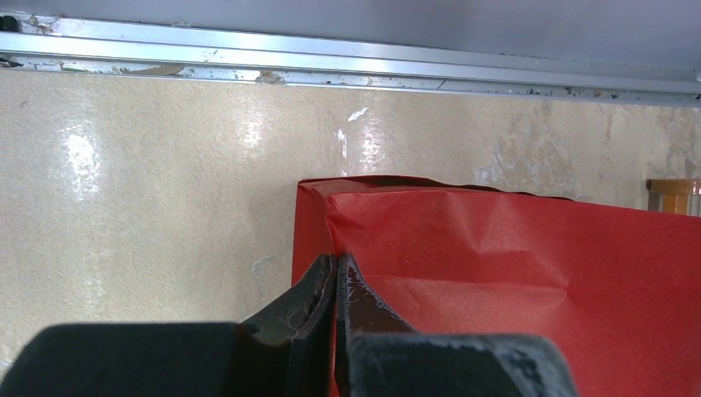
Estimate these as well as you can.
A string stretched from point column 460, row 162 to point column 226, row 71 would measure 6.6 inches.
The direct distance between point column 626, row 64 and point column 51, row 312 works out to 18.0 inches.
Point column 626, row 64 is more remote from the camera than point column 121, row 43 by 4.0 inches.
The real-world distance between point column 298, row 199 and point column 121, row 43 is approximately 5.6 inches.
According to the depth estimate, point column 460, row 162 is 9.7 inches from the camera.
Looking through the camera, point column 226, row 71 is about 8.9 inches away.
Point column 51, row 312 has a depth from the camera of 7.3 inches.
